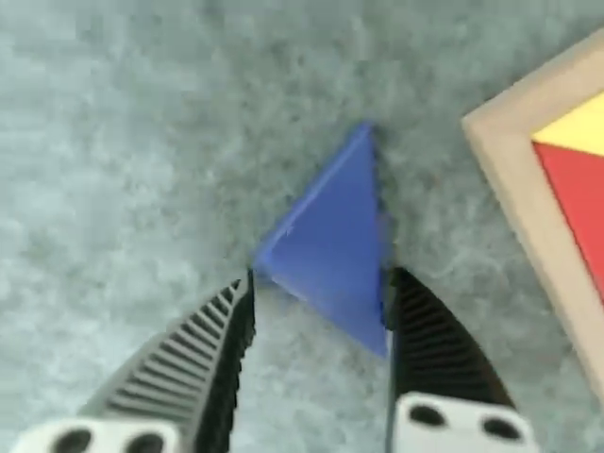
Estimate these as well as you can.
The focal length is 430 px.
Q: How far away from the viewer does point <344, 222> sit?
A: 10.4 centimetres
Q: the depth at the loose blue triangle @ <330, 241>?
A: 10.5 centimetres
Q: depth of point <372, 182>
A: 10.2 centimetres
Q: Checking: how far is the loose blue triangle @ <330, 241> from point <372, 182>?
A: 1.7 centimetres
Q: If you stretched a string from point <590, 96> straight to point <540, 26>, how long would it be?
A: 1.9 centimetres
Q: What depth does the camera see point <346, 291> at?
A: 10.9 centimetres
Q: Guess how far point <540, 26> is from the lens.
A: 9.6 centimetres
Q: Could you estimate how far point <272, 137> is from the camera?
A: 10.3 centimetres
